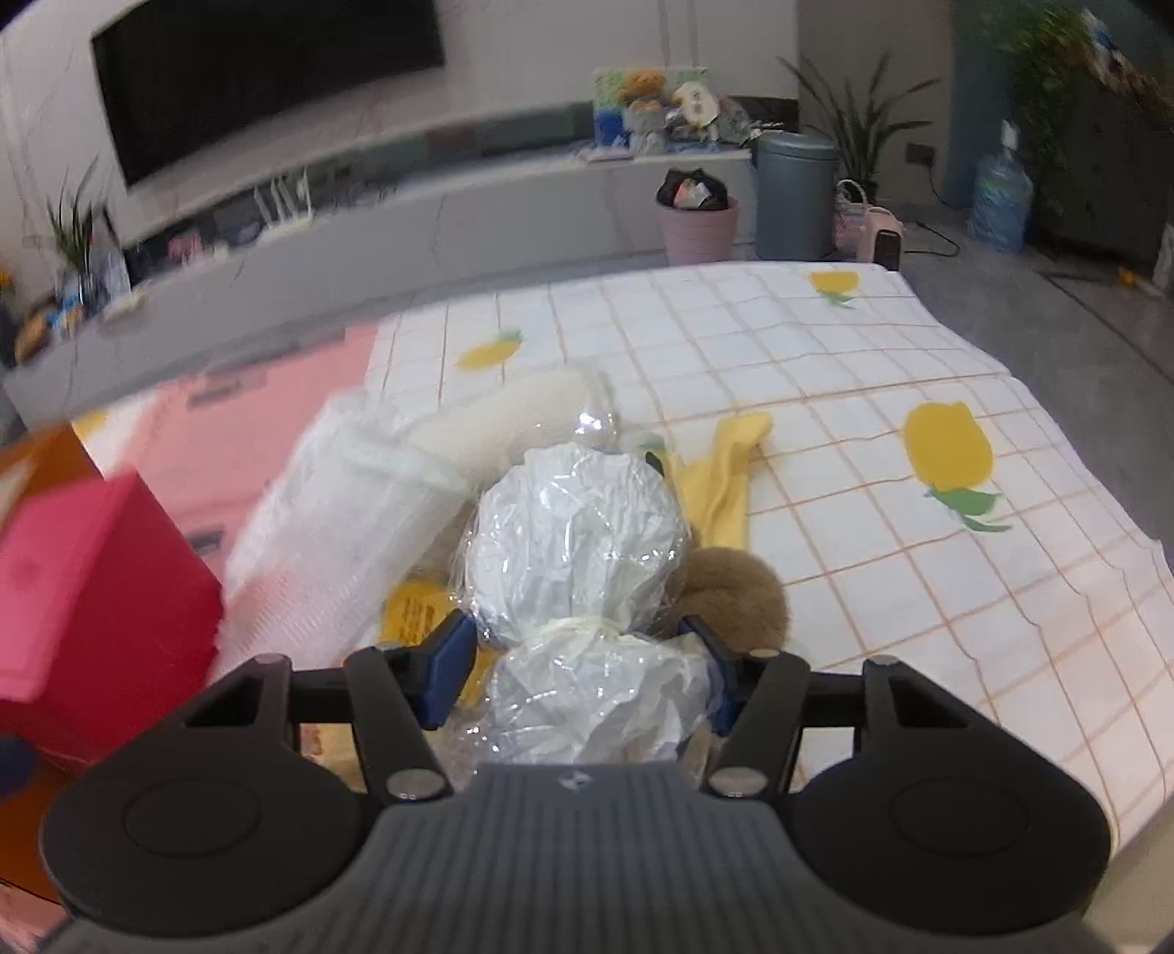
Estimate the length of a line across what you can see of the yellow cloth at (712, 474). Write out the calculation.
Real size ≈ 4.3 cm
Edges: (674, 466), (748, 482)
Size in pixels = sqrt((748 - 674)^2 + (482 - 466)^2) = 76 px
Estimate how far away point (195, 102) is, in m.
1.059
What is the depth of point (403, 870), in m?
0.046
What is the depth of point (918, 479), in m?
0.276
